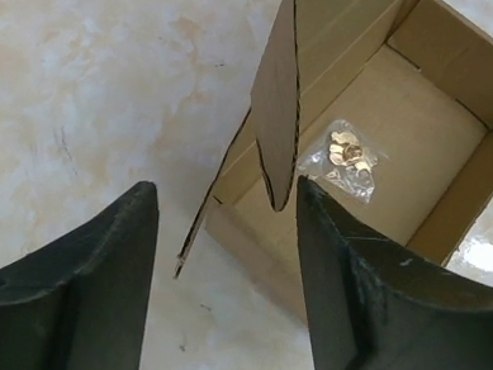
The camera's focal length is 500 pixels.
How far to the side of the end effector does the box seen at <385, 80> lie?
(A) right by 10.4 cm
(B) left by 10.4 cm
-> A
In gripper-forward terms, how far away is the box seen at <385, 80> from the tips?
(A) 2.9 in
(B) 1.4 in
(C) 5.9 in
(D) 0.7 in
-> C
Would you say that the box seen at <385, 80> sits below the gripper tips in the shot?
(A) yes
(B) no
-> B
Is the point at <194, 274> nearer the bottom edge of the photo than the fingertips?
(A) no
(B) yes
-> B
